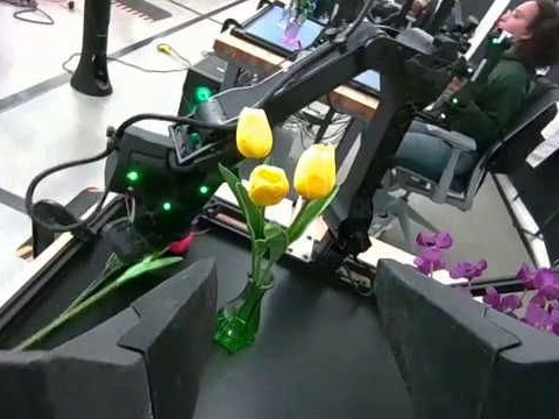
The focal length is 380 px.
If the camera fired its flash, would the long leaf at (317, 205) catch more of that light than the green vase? yes
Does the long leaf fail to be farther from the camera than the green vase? yes
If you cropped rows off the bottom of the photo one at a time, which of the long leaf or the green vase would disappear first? the green vase
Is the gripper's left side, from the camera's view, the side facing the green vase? yes
